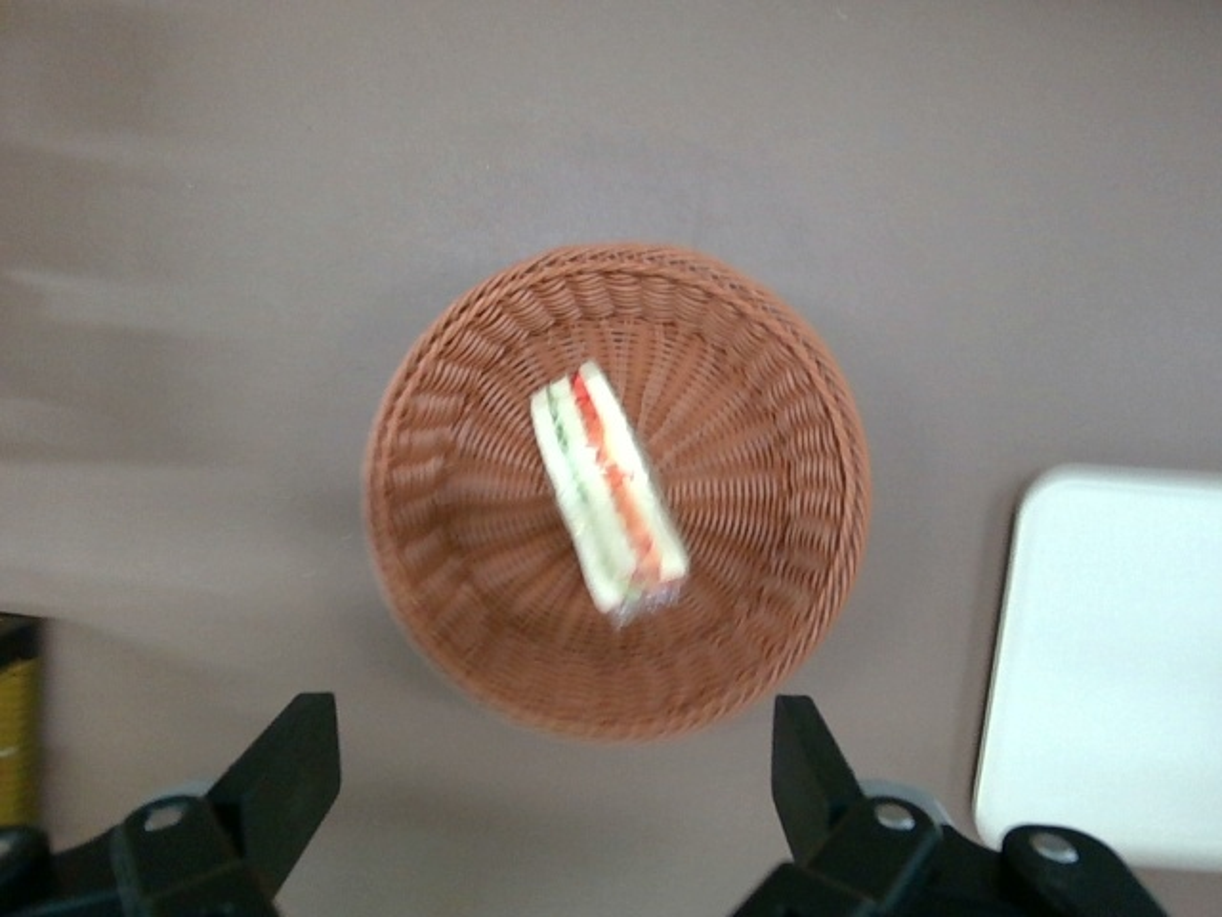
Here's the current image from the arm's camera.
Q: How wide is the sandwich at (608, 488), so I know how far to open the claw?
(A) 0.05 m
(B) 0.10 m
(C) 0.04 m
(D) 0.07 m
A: A
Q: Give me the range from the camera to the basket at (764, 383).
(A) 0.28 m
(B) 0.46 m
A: B
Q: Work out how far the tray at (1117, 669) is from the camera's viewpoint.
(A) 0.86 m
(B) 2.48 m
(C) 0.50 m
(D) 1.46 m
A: C
